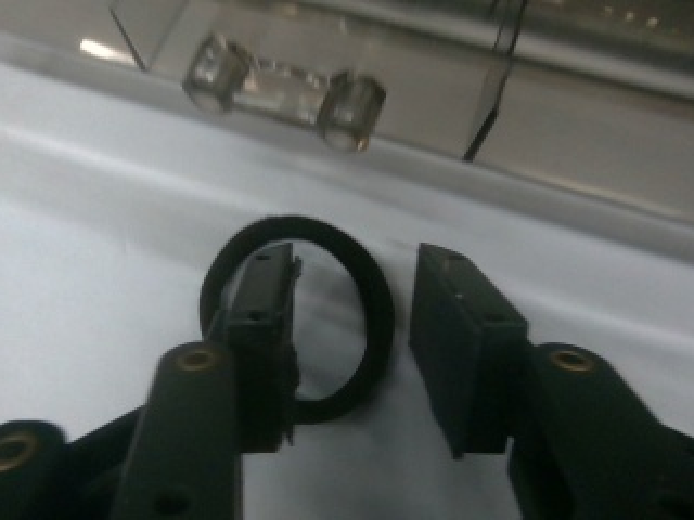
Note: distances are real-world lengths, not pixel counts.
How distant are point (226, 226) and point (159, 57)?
0.045 meters

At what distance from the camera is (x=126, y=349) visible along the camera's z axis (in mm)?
110

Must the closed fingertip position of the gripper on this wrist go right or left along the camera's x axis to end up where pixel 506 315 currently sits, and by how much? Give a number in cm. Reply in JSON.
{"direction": "right", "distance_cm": 2.4}

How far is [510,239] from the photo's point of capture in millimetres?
126

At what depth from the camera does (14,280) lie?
114 mm

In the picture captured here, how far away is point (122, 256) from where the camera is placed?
11.8cm

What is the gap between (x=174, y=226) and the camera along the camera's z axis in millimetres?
122

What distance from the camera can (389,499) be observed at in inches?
4.05

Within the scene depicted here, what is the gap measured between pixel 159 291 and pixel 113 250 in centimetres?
1.7

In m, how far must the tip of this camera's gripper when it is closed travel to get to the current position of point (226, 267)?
0.031

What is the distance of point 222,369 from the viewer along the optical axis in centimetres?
6.4

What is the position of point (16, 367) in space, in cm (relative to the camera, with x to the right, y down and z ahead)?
(-8.0, 2.6, 10.7)

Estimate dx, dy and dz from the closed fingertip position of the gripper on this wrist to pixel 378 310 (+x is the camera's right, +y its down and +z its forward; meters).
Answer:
(0.008, 0.006, 0.001)

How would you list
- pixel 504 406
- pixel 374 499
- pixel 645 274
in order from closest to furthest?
pixel 504 406 → pixel 374 499 → pixel 645 274

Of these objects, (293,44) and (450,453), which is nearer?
(293,44)

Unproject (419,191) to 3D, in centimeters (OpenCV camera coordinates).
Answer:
(1.9, -1.8, 12.9)

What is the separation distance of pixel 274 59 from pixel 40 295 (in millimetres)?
85

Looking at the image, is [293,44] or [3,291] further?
[3,291]

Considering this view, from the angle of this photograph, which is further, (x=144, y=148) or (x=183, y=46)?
(x=144, y=148)

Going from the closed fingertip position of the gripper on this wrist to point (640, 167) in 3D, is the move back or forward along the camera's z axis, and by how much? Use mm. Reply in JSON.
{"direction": "forward", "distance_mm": 23}

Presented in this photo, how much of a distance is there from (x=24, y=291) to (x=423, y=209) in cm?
10.5

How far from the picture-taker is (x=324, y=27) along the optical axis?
72mm

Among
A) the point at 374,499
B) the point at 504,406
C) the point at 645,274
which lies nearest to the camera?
the point at 504,406

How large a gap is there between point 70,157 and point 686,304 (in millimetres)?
166

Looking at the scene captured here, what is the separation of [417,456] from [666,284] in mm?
76

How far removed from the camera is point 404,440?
4.21 inches

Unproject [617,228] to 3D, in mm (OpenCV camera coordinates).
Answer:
(70, -8, 129)
